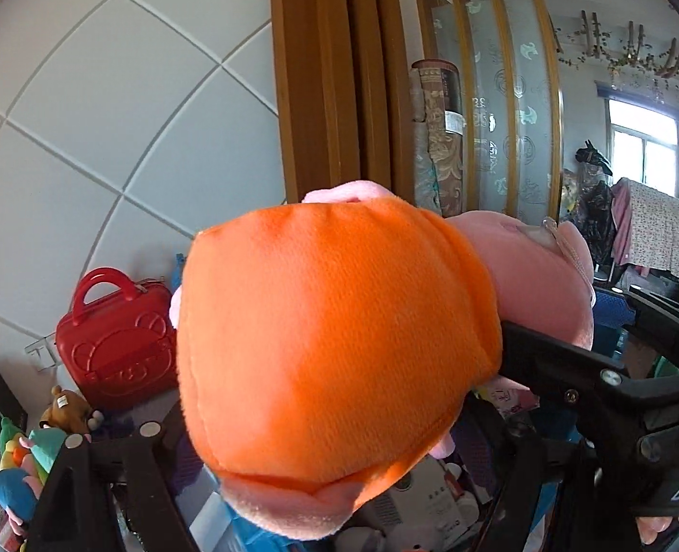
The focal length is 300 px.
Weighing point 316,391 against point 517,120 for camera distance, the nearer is point 316,391.
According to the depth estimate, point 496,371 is 8.2 centimetres from the camera.
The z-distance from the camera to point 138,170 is 54.4 centimetres.
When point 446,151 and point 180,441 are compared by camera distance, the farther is point 446,151.
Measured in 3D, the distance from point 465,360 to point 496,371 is 1.7 centimetres.
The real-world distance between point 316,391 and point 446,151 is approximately 122.4 centimetres.
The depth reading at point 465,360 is 7.6 centimetres.
